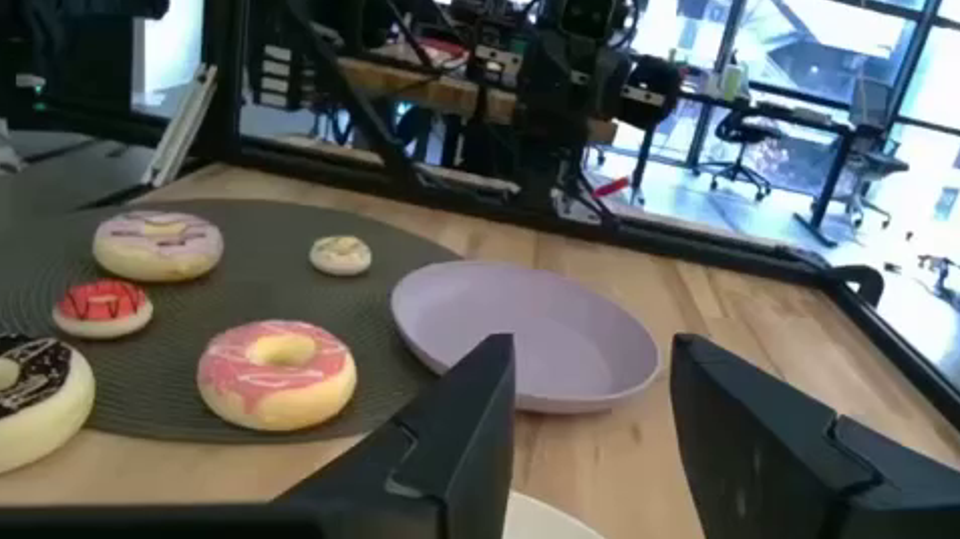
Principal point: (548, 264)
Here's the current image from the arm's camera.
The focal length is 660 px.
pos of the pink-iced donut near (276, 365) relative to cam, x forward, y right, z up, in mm (357, -147, -57)
